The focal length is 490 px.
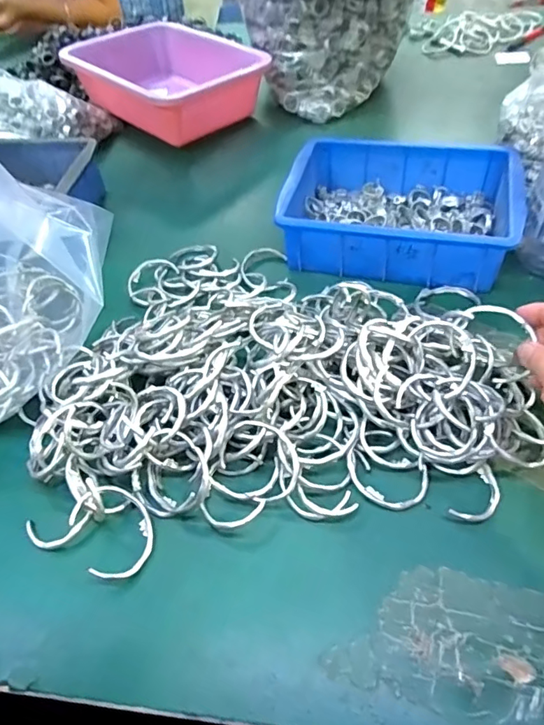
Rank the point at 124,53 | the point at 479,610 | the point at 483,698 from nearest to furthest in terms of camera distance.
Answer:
the point at 483,698
the point at 479,610
the point at 124,53

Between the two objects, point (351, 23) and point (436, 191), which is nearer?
point (436, 191)

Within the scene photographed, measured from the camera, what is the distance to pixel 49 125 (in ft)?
2.302

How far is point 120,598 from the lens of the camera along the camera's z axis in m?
0.355

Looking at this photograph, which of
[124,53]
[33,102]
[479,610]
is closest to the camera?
[479,610]

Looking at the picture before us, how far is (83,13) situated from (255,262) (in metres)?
0.957

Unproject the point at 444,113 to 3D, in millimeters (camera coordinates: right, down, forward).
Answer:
(285, -410, 812)

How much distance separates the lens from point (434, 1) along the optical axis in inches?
86.75

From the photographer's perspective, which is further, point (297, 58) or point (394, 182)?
point (297, 58)

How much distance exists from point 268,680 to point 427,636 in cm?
10.7

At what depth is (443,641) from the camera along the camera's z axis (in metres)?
0.320

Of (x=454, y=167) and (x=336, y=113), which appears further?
(x=336, y=113)

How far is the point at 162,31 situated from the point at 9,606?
88.5 cm

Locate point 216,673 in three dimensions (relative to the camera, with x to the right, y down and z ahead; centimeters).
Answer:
(-3.6, 20.2, 31.9)

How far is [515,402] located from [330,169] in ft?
1.222

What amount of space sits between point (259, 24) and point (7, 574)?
791 millimetres

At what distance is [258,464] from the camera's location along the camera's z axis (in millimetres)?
408

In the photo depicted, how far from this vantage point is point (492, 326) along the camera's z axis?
0.482 metres

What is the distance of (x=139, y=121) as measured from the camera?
0.735m

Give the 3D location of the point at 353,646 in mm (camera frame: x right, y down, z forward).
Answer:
(53, 186, 322)

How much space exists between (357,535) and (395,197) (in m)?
0.422

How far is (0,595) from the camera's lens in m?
0.362

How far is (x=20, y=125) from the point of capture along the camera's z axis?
696 millimetres
